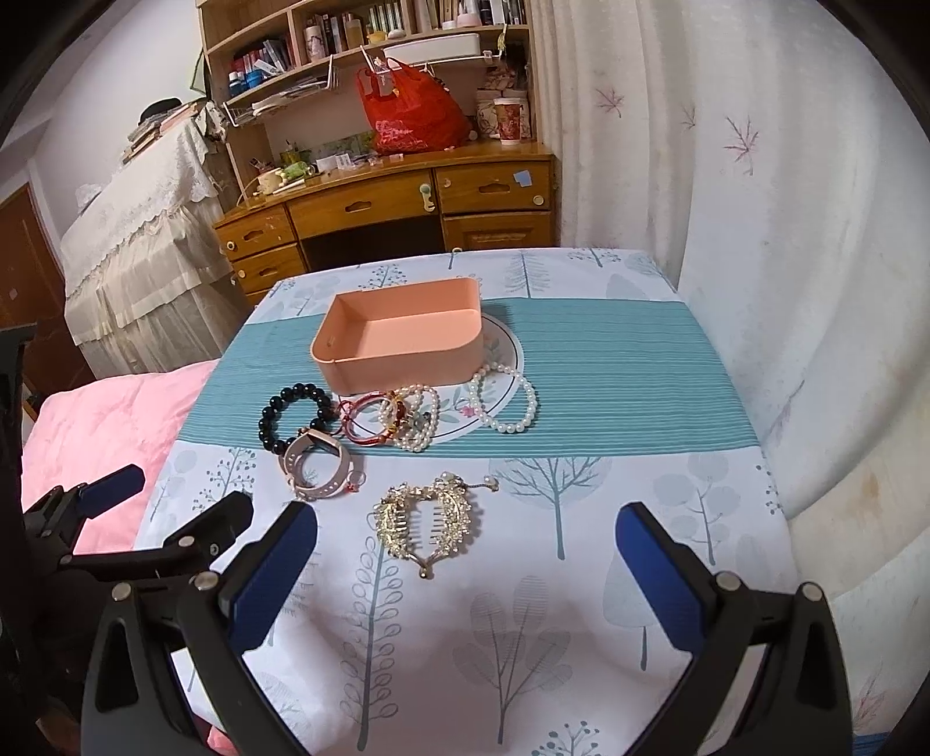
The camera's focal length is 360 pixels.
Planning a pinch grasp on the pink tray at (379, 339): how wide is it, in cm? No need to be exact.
I'd say 19 cm.
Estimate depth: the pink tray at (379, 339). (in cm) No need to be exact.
The camera is 41 cm from the pink tray at (379, 339).
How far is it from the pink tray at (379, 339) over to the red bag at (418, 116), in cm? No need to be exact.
Looks like 91 cm.
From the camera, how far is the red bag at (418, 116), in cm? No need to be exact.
It's roughly 83 cm from the lens.
